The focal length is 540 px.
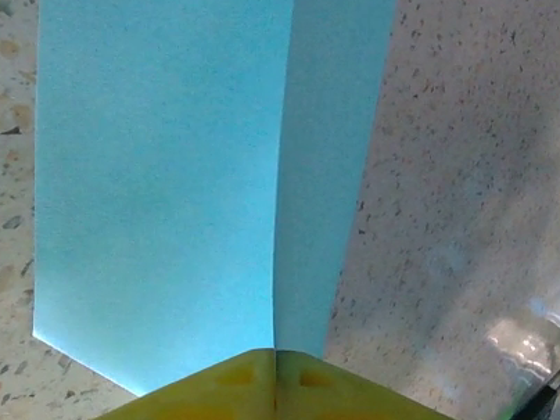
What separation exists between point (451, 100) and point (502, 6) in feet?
0.136

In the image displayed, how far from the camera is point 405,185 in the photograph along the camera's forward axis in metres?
0.193

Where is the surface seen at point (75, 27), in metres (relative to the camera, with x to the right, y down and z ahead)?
(-0.034, -0.031, 0.088)

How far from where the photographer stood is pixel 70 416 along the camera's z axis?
0.402 feet

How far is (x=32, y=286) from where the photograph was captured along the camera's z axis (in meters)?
0.104

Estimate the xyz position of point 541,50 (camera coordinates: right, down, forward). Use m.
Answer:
(0.116, -0.071, 0.237)

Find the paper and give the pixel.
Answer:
(171,101)

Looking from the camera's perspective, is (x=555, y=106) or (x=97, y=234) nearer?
(x=97, y=234)

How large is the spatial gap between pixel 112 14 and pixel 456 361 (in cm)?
26.9

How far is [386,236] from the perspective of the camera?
195 millimetres

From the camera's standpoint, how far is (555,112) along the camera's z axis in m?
0.275

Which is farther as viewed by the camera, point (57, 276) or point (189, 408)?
point (57, 276)

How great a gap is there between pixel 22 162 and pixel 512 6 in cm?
18.6

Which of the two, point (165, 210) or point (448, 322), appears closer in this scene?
point (165, 210)

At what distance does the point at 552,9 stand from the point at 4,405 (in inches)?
9.68

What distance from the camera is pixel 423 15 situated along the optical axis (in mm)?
164

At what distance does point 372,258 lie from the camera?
194 millimetres

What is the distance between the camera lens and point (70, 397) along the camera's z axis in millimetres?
120
